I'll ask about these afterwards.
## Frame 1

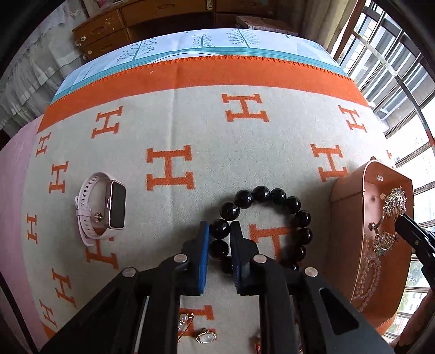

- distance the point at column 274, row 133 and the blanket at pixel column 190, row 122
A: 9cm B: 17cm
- A
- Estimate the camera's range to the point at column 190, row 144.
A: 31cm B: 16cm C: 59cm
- B
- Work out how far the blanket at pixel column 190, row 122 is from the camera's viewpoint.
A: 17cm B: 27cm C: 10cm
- A
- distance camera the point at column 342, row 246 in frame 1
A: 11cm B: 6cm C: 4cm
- A
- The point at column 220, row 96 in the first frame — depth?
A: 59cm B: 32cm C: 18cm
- C
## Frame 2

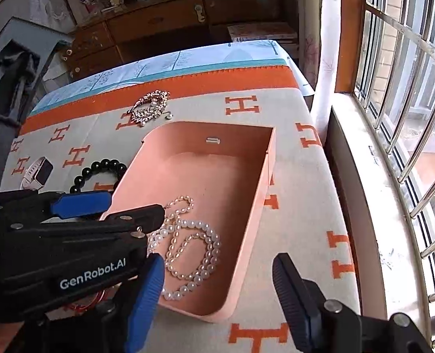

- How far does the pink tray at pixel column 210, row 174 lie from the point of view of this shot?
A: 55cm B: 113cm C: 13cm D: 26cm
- D
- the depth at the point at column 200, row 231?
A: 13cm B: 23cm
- B
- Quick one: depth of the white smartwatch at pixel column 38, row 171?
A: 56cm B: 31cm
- B
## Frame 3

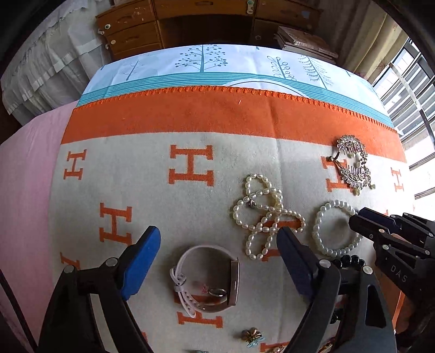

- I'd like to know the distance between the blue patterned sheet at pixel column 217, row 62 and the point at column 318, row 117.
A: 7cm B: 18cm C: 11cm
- B
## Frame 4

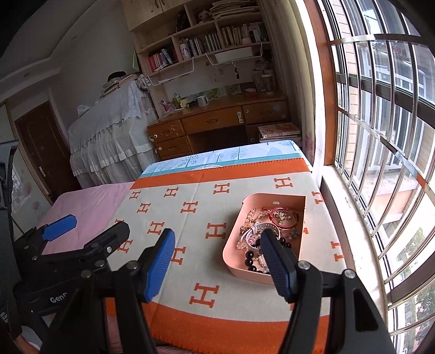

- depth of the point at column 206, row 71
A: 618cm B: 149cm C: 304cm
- B
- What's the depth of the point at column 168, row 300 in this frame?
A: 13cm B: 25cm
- B
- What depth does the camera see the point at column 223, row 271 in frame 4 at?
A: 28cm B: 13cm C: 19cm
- A
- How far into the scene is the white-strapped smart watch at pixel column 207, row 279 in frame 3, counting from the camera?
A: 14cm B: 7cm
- A
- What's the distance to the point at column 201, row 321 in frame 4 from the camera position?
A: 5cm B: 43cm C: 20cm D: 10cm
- C
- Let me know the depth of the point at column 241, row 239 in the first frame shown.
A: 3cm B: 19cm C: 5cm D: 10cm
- D
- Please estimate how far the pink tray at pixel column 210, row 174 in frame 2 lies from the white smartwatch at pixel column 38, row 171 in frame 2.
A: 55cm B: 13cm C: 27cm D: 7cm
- C
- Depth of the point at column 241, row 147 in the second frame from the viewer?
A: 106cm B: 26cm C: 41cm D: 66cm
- B
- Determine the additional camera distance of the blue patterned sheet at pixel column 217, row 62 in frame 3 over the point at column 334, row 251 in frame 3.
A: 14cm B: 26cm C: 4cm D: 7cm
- D
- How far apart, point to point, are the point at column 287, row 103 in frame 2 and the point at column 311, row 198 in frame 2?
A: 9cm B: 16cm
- B
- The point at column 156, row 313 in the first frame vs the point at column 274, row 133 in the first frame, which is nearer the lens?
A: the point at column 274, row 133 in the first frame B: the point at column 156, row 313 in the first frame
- B
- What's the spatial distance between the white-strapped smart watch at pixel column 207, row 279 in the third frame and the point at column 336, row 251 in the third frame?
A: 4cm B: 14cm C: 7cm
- B
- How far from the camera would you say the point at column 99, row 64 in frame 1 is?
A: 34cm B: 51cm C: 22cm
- C
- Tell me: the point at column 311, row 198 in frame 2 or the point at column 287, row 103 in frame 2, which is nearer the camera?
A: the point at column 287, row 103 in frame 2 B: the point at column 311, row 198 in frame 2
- B
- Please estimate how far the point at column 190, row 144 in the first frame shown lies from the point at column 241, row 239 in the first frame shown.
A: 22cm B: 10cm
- B
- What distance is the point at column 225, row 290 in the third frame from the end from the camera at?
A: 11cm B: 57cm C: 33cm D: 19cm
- D
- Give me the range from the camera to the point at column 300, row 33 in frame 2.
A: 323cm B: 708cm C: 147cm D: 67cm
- D
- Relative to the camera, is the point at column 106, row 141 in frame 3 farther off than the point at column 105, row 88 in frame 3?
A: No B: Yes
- A
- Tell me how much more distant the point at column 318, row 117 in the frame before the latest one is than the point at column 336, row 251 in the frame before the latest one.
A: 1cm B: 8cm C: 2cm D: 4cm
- D
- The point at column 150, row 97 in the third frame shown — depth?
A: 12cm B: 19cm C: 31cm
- B
